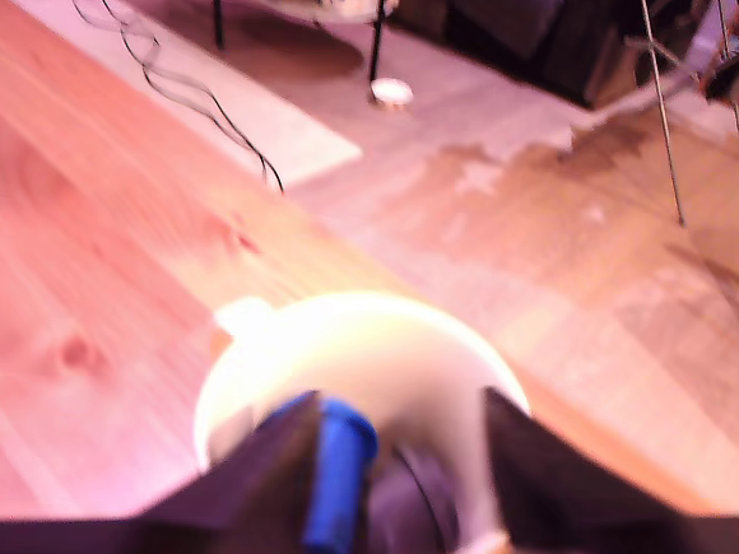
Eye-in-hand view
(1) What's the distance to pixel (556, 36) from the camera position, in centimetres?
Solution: Approximately 211.7 cm.
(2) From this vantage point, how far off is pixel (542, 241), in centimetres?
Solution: Around 152.7 cm.
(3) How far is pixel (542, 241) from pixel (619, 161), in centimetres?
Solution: Somewhere around 61.0 cm.
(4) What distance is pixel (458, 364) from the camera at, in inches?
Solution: It's 6.4 in away.
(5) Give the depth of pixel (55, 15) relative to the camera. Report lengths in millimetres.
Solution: Estimated at 2202 mm.
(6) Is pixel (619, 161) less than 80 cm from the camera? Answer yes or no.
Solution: no
